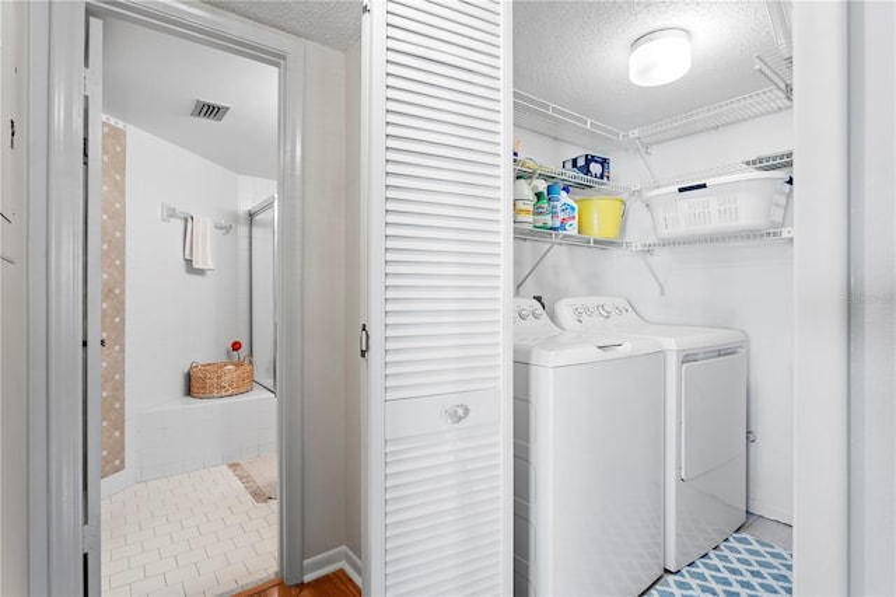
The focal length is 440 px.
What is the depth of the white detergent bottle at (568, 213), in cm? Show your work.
Edge pixels: (568, 186), (567, 233)
True span: about 24.1 cm
Span in pixels = sqrt((568 - 567)^2 + (233 - 186)^2) = 47 px
Distance = focal length * true span / span in pixels = 440 * 24.1 / 47 = 225.6 cm
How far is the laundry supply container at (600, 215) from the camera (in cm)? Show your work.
Edge pixels: (577, 217), (623, 217)
True span: about 25.8 cm
Span in pixels = 623 - 577 = 46 px
Distance = focal length * true span / span in pixels = 440 * 25.8 / 46 = 246.8 cm
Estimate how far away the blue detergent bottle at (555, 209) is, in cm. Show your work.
Edge pixels: (554, 182), (554, 230)
True span: about 24.5 cm
Span in pixels = 230 - 182 = 48 px
Distance = focal length * true span / span in pixels = 440 * 24.5 / 48 = 224.6 cm
